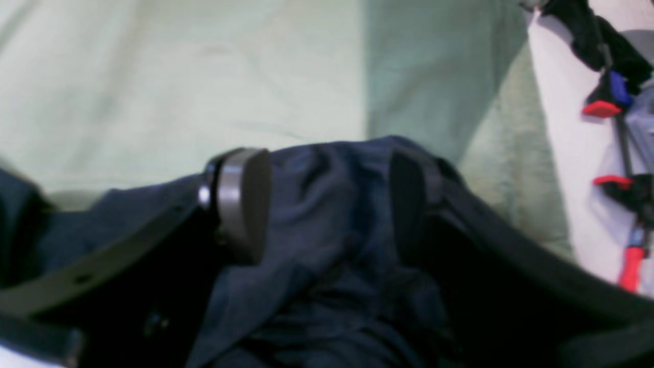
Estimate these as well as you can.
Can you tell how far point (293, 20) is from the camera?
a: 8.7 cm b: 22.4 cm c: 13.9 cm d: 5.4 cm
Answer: b
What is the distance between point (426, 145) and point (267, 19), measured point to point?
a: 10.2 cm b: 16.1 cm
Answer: b
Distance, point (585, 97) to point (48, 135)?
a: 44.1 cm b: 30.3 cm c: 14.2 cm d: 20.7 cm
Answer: a
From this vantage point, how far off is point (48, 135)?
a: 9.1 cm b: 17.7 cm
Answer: b
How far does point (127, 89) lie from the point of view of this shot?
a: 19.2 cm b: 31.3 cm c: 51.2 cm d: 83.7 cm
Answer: a
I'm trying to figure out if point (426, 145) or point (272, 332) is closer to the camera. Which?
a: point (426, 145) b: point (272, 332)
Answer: b
